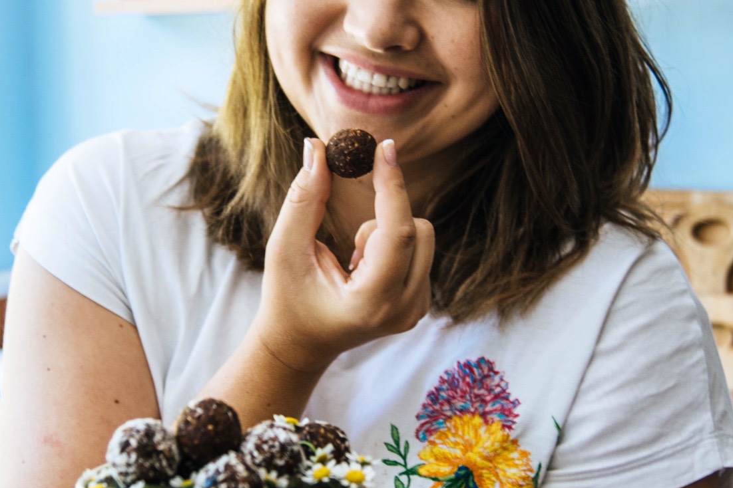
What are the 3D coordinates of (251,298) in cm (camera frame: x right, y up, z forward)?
(-8, -4, 88)

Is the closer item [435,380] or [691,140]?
[435,380]

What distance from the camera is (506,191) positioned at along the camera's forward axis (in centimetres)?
94

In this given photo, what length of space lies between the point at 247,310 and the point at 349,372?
0.09m

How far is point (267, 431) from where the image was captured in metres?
0.52

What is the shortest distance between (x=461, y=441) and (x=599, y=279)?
0.52ft

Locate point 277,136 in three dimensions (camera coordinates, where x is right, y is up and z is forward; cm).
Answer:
(-7, 8, 95)

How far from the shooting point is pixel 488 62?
83cm

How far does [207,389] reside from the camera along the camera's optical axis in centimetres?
70

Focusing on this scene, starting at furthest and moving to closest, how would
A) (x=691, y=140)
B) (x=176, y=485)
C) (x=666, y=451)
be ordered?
(x=691, y=140) → (x=666, y=451) → (x=176, y=485)

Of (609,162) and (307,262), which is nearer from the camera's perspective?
(307,262)

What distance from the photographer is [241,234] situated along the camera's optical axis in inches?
35.5

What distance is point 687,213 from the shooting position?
1.60 metres

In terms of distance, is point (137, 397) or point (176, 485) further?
point (137, 397)

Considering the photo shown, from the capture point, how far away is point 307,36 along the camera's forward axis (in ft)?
2.73

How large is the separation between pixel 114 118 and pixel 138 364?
126cm

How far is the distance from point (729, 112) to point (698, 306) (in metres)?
0.78

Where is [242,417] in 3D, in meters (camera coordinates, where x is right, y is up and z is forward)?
(-0.07, -0.10, 0.66)

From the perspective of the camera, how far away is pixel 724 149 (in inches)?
63.6

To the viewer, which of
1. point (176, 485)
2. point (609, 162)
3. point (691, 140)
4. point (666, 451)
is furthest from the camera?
point (691, 140)

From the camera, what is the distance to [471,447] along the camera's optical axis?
833 mm

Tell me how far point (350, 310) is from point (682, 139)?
3.54 feet

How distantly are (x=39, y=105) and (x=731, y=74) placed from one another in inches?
44.7
